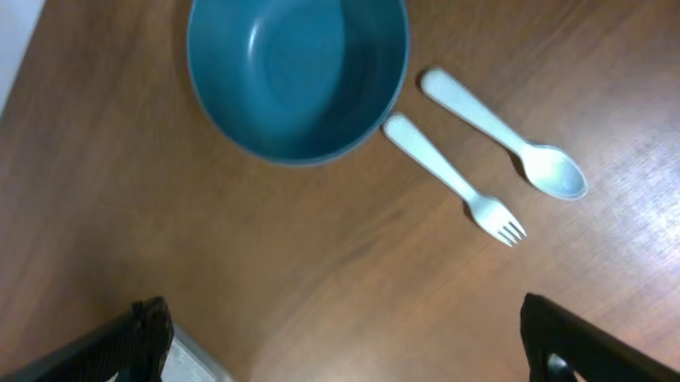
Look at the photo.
the blue bowl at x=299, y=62 side relative to gripper (left/right): left
fingers to the blue bowl forward along the gripper's pointing direction (centimeters): 26.0
fingers-to-blue bowl vertical offset, tool frame (centimeters): up by 4.7
